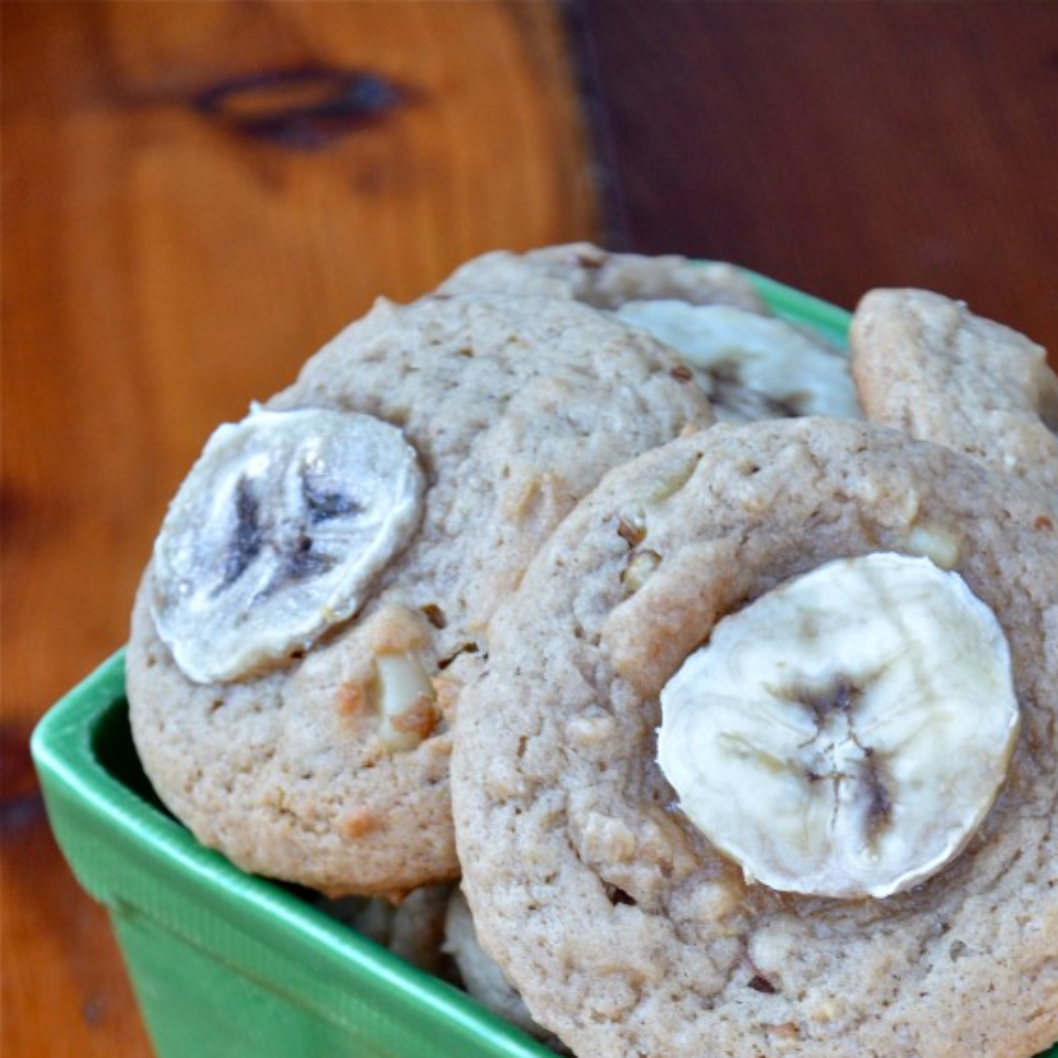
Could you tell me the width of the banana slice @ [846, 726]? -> 3.3 cm
